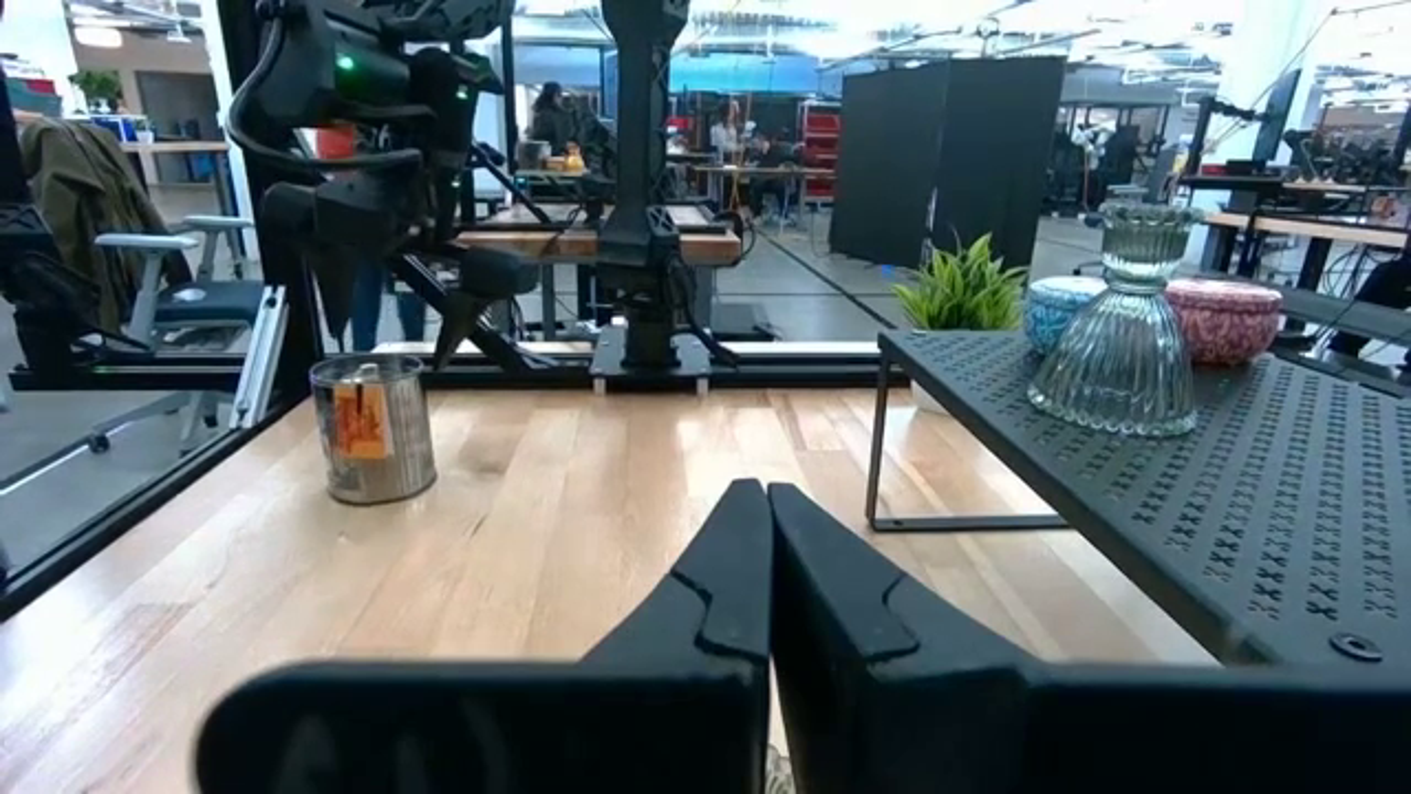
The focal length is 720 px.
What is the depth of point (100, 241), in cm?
193.7
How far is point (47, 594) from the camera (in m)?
0.41
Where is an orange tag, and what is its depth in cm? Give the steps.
Location: (360, 400)
Endpoints: (359, 384), (363, 456)
Size in the image = √((363 − 359)² + (456 − 384)²) = 72 px
Actual size ≈ 5.2 cm
Depth = focal length × actual size / size in the image = 720 × 5.2 / 72 = 52.0 cm
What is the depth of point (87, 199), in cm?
214.9
